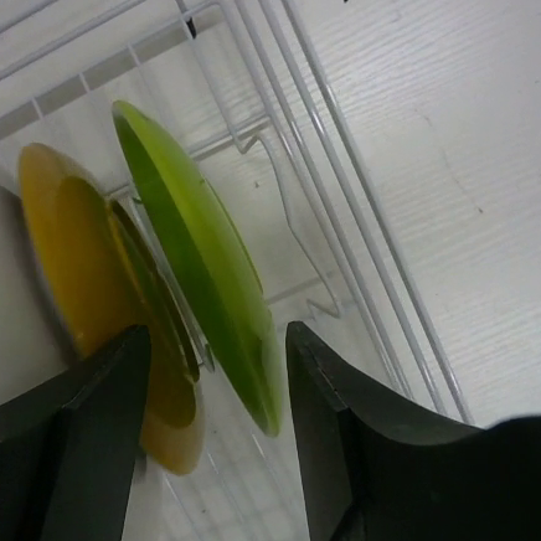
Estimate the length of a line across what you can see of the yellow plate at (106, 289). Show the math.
Real size ≈ 12.7 cm
Edge pixels: (38, 144), (193, 467)
Size in the image = √((193 - 38)² + (467 - 144)²) = 358 px
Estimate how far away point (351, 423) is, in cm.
7.3
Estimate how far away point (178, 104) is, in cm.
27.0
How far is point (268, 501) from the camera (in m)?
0.311
